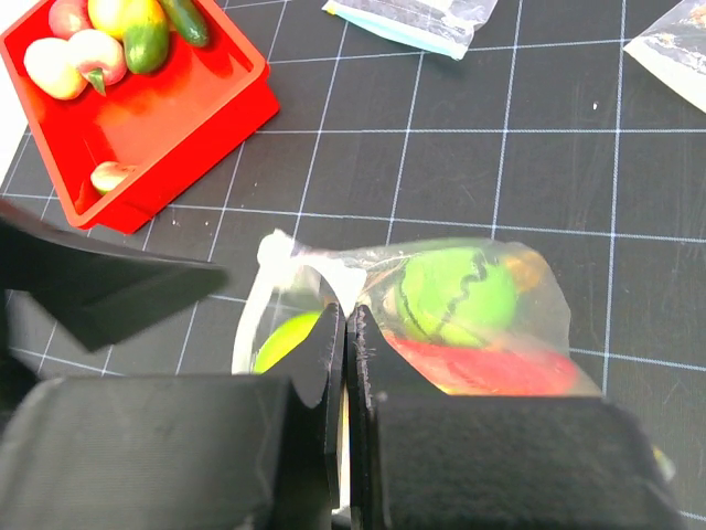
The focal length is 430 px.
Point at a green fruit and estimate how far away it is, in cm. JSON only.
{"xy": [146, 38], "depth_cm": 59.7}
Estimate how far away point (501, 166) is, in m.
0.44
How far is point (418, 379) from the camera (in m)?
0.09
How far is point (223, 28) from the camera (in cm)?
50.8
